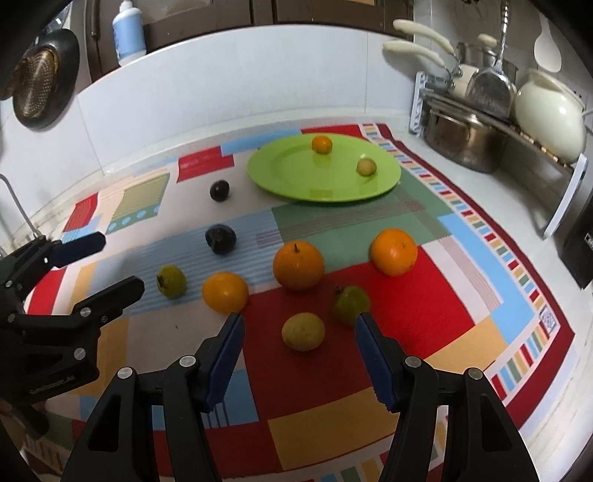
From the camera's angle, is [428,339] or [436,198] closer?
[428,339]

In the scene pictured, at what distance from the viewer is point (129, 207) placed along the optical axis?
298 mm

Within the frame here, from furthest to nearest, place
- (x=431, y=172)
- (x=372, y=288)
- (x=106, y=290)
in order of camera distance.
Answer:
(x=431, y=172) → (x=372, y=288) → (x=106, y=290)

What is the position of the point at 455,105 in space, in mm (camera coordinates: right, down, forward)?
(298, -286, 291)

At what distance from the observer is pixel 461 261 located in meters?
0.196

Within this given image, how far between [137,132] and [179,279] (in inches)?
14.13

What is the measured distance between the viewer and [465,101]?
27.5 centimetres

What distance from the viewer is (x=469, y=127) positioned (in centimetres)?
28.6

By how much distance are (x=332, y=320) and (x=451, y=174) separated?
353 mm

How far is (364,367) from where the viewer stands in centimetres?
14.0

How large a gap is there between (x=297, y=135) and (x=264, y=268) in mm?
284

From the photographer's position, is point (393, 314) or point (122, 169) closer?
point (393, 314)

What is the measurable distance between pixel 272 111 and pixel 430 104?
327 millimetres

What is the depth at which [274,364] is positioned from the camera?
5.72 inches

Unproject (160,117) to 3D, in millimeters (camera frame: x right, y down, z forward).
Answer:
(-261, -256, 311)

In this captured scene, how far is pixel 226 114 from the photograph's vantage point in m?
0.356

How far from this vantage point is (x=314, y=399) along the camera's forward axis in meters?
0.127

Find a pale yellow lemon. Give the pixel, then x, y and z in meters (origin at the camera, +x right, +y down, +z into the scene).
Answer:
(303, 331), at (0.002, 0.048, 0.139)
